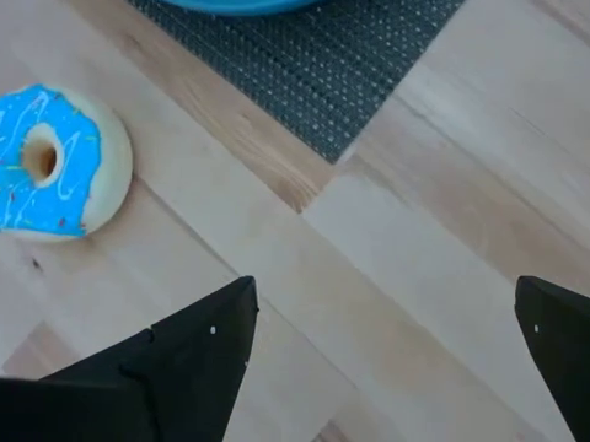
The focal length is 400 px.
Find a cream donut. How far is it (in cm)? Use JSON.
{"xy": [48, 152], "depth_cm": 20.7}
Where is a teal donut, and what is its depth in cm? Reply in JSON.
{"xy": [21, 204], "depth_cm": 19.4}
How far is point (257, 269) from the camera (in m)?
0.206
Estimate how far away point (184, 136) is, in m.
0.216
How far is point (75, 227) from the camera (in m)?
0.196
